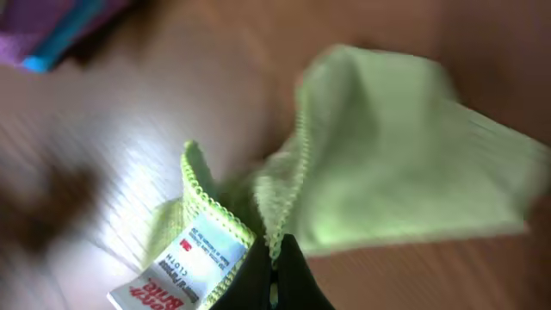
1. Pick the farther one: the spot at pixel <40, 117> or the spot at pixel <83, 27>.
The spot at pixel <40, 117>.
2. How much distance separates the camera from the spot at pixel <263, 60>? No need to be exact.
8 inches.
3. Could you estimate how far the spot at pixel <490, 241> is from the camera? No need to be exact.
9 inches.
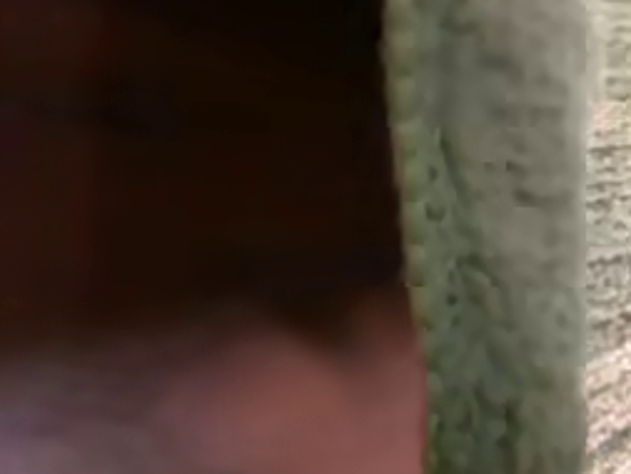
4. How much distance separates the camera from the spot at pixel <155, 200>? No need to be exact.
4 inches.
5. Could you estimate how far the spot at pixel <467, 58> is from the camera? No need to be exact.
4 inches.
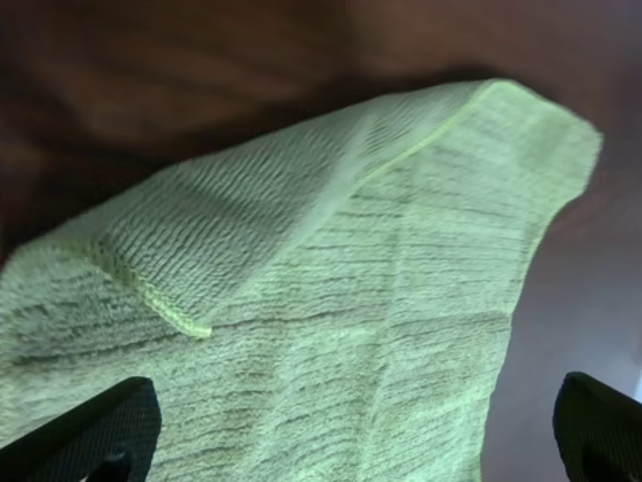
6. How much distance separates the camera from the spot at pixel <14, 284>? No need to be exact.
5 inches.
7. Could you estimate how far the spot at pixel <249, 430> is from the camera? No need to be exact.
7 inches.
